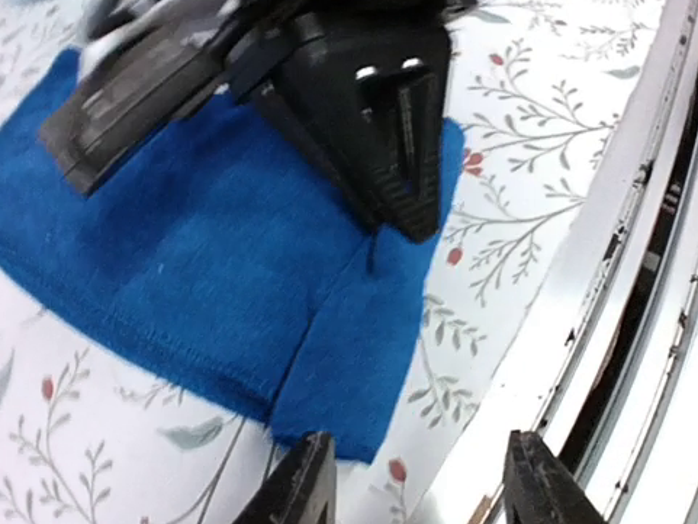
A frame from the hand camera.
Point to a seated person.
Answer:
I can't spot any seated person.
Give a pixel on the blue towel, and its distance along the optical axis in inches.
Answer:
[177, 256], 7.6 inches
